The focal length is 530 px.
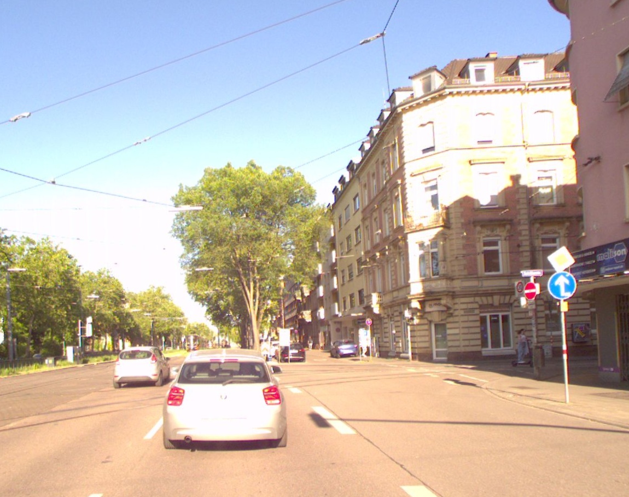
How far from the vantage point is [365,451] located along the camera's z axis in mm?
7024

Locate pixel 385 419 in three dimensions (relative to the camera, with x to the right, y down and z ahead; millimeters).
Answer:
(1294, 3152, 9829)

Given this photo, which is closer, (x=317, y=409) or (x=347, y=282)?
(x=317, y=409)

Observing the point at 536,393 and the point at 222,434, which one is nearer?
the point at 222,434

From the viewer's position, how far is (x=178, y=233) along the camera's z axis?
47.9 meters

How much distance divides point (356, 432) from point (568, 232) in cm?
2858

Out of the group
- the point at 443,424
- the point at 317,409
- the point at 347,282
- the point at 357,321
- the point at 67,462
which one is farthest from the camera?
the point at 347,282

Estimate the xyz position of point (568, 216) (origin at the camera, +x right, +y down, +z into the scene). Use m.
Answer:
(13.96, -1.50, 33.32)

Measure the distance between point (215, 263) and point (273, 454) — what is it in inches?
1857

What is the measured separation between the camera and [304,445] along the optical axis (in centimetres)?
738

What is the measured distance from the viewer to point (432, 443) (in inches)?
303

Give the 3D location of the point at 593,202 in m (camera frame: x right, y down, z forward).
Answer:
(8.37, -1.23, 18.33)

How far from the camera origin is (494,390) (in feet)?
49.3

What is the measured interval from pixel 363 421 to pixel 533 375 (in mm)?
12403

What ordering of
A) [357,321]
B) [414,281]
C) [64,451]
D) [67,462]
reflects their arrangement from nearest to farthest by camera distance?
[67,462] < [64,451] < [414,281] < [357,321]

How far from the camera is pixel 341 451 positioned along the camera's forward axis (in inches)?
276

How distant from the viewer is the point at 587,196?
18694 millimetres

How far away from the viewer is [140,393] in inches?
589

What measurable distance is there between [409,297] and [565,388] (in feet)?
57.8

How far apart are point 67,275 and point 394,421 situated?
209 feet

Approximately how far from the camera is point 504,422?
383 inches

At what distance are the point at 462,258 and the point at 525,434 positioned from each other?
80.6ft

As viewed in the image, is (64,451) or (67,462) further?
(64,451)
